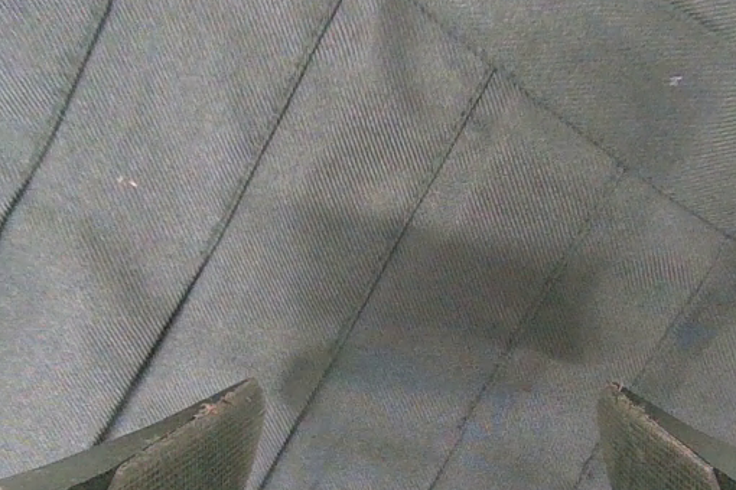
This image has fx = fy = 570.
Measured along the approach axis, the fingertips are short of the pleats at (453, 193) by 0.044 metres.
